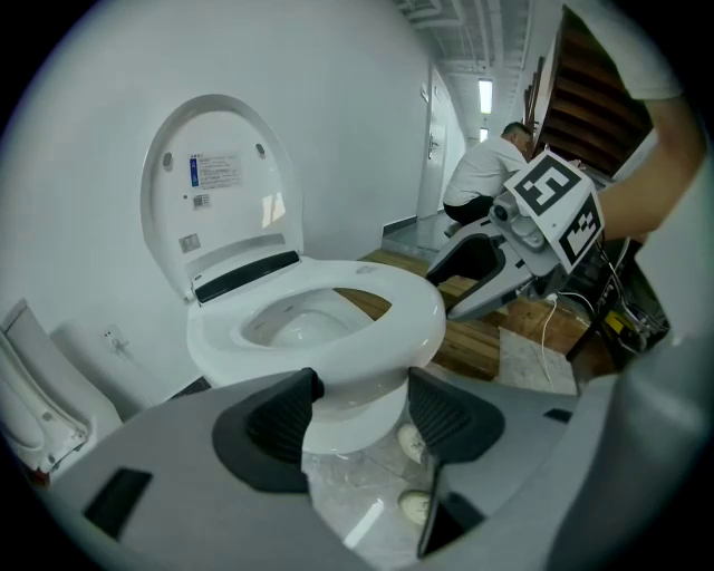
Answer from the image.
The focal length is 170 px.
Input: How far apart, point to point, are the lid at x=224, y=191 and point x=243, y=215?
a. 0.165 metres
b. 0.086 metres
Output: b
Input: Range to point x=425, y=416?
a. 0.031 metres
b. 0.066 metres
Output: b
Input: What depth would a depth sensor at the camera report for point x=437, y=199?
a. 3.150 metres
b. 4.423 metres
c. 2.244 metres
d. 6.210 metres
Output: c
